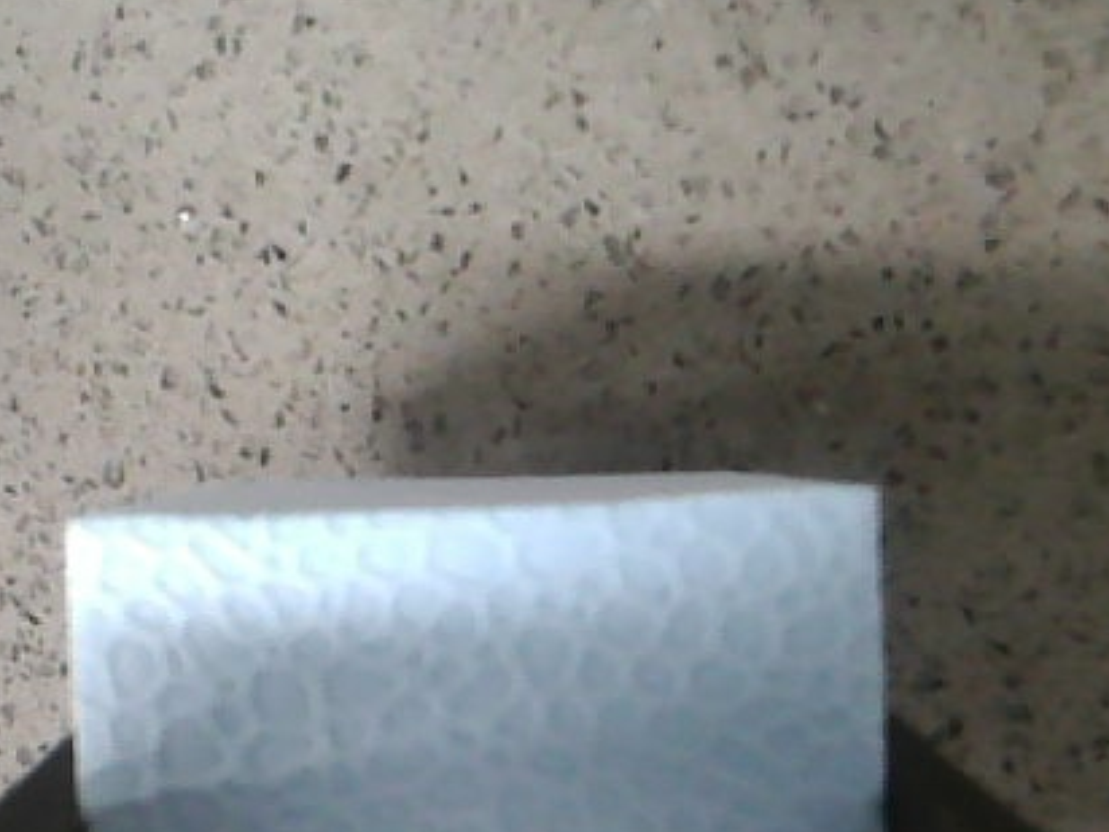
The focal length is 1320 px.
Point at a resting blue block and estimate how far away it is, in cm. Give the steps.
Pixel: (480, 784)
Edge pixels: (80, 803), (880, 789)
Span in pixels = sqrt((880 - 80)**2 + (803 - 789)**2) = 800 px
Physical span ~ 5.7 cm
Distance from the camera = focal length * physical span / span in pixels = 1320 * 5.7 / 800 = 9.4 cm
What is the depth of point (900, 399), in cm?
16.2
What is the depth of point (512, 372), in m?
0.176
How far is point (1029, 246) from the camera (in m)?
0.157
